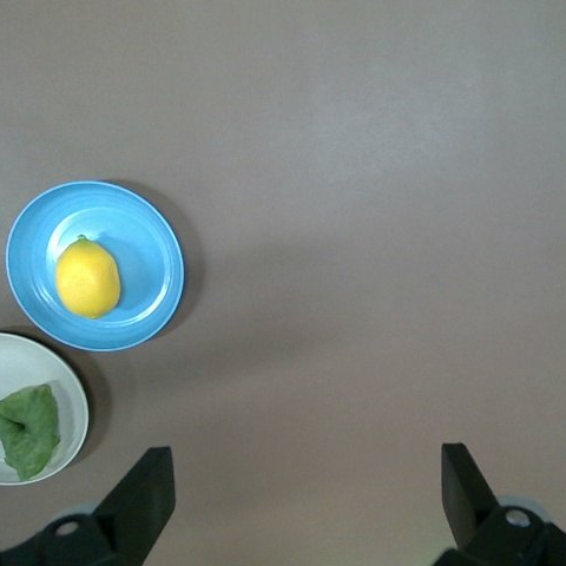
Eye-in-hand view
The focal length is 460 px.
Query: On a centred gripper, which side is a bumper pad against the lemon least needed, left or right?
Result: right
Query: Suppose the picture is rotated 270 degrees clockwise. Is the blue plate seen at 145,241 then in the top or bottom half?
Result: bottom
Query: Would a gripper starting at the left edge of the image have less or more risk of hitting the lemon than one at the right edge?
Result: more
